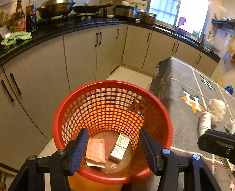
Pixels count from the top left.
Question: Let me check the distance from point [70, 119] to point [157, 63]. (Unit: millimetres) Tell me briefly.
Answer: In the real scene, point [70, 119] and point [157, 63] are separated by 1563 millimetres, point to point.

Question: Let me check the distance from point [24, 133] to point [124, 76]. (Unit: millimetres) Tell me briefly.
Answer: In the real scene, point [24, 133] and point [124, 76] are separated by 1407 millimetres, point to point.

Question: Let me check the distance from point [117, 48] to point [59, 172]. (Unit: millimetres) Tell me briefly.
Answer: In the real scene, point [117, 48] and point [59, 172] are separated by 1462 millimetres, point to point.

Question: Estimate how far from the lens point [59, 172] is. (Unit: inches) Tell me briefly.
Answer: In camera coordinates, point [59, 172] has a depth of 1.9 inches.

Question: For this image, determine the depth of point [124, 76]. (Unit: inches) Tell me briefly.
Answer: Point [124, 76] is at a depth of 62.2 inches.

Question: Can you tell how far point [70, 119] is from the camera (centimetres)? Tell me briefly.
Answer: The depth of point [70, 119] is 20.6 centimetres.

